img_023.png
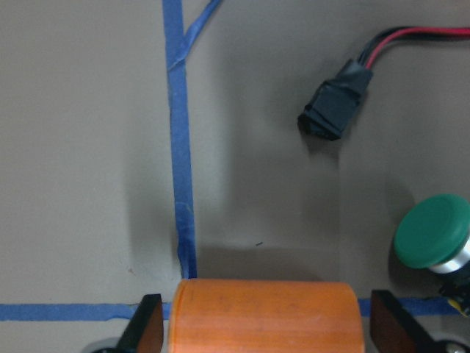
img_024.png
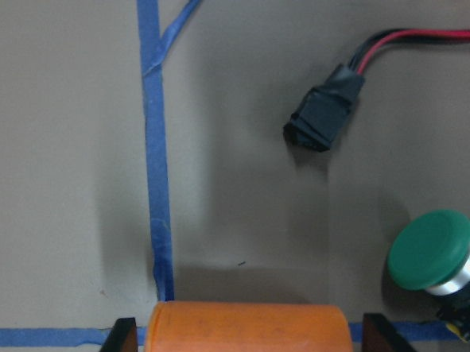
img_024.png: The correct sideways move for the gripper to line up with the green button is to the right.
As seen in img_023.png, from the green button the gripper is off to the left.
